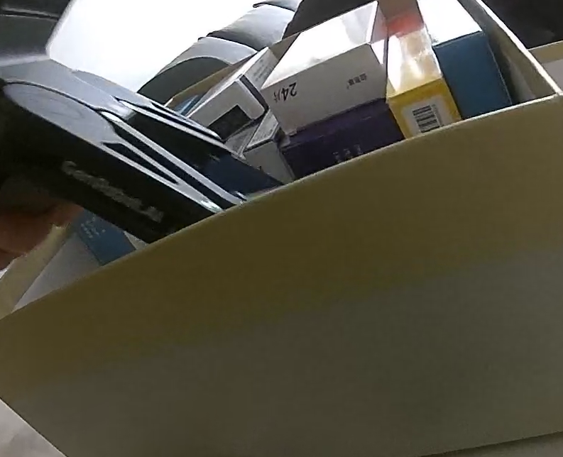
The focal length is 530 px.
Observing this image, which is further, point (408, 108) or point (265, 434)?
point (408, 108)

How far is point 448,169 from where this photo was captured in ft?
0.377

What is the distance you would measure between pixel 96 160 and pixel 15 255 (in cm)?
8.4

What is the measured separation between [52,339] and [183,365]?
0.169ft

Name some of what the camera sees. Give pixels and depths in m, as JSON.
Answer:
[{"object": "cardboard carton", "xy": [360, 314], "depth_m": 0.143}]

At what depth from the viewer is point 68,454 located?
22.8 cm

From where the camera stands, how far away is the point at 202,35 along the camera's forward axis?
78.49 inches

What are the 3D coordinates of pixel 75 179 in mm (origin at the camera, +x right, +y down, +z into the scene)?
(-62, -17, 153)

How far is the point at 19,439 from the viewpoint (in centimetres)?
34.8

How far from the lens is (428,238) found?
125mm

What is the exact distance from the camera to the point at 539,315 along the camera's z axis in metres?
0.130

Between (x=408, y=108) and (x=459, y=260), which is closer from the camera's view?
(x=459, y=260)

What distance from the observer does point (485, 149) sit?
0.361 ft

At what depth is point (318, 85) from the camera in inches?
10.36

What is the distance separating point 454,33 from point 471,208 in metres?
0.126

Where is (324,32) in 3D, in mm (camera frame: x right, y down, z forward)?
(27, -128, 327)

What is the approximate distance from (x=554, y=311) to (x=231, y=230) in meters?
0.088
